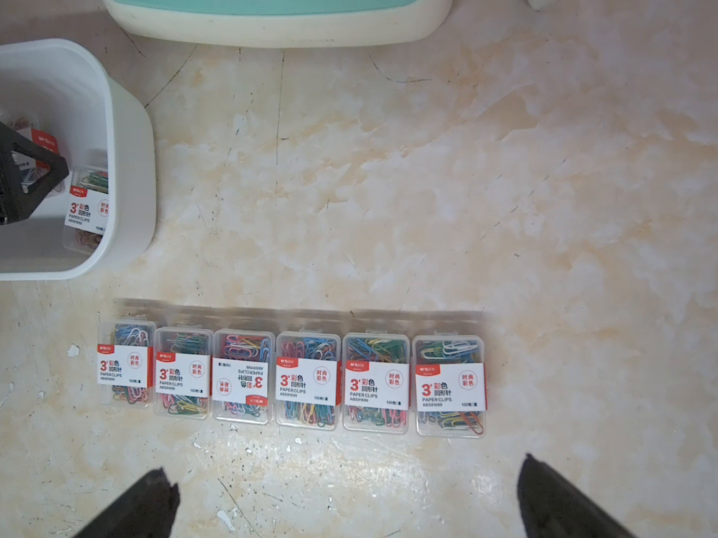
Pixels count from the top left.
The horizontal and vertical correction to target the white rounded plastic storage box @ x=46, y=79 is 25.2 cm to the left and 9.7 cm up.
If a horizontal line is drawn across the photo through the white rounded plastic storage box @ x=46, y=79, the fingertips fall below it.
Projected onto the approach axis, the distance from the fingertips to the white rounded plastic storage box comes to 27.2 cm.
